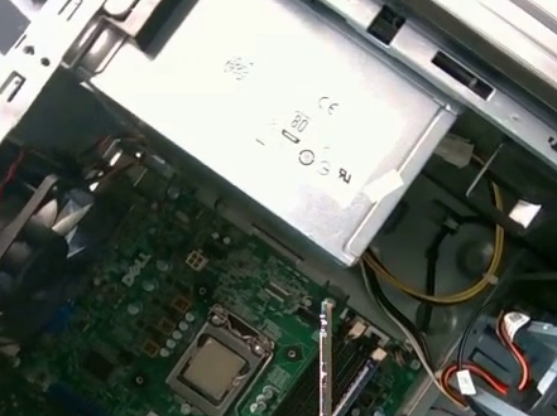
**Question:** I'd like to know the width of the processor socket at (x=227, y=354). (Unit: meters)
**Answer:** about 0.049 m

